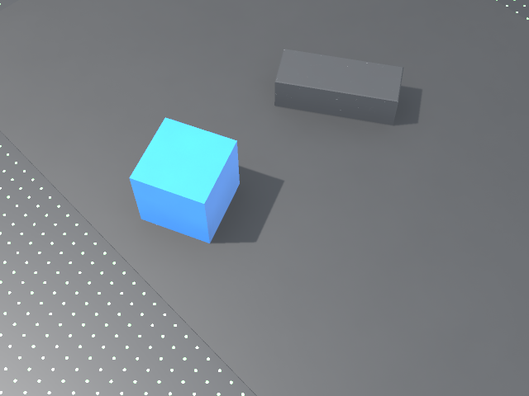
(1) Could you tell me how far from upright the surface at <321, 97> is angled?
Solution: 0°
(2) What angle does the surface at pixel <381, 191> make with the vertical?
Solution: 90°
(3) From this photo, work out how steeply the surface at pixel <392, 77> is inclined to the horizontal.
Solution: 0°
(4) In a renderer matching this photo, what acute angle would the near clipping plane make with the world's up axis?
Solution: 58°
